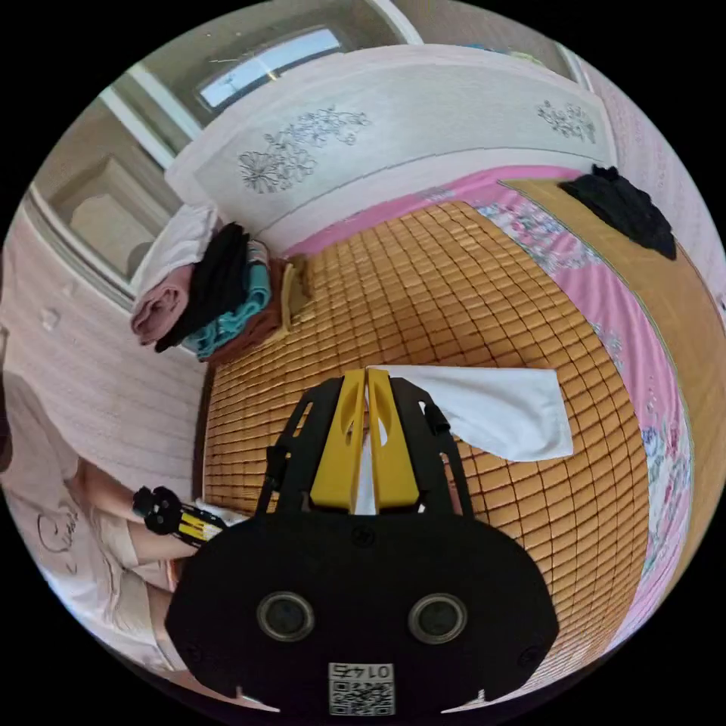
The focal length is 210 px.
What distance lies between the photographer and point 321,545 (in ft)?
0.137

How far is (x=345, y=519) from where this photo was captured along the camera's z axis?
48mm
